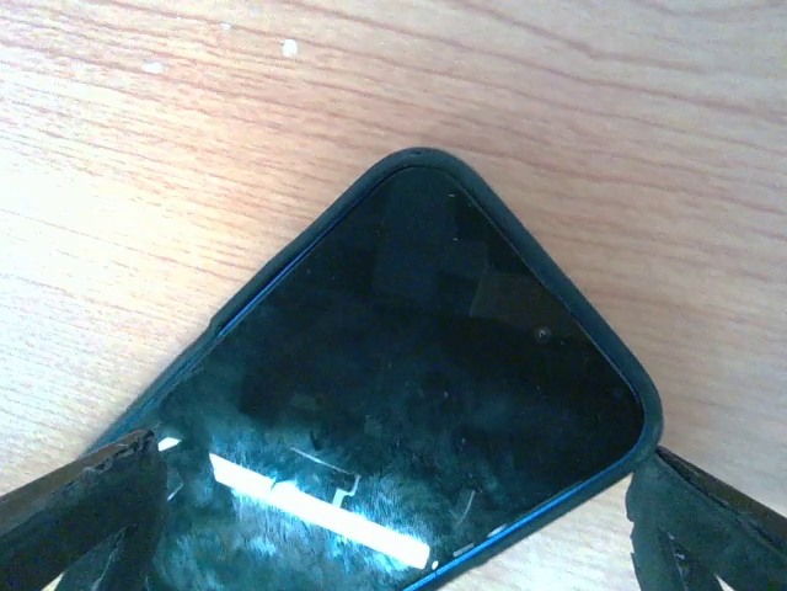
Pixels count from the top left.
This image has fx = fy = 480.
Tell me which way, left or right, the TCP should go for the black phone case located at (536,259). right
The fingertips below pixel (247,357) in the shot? yes
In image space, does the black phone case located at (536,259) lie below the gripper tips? no
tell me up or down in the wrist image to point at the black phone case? up
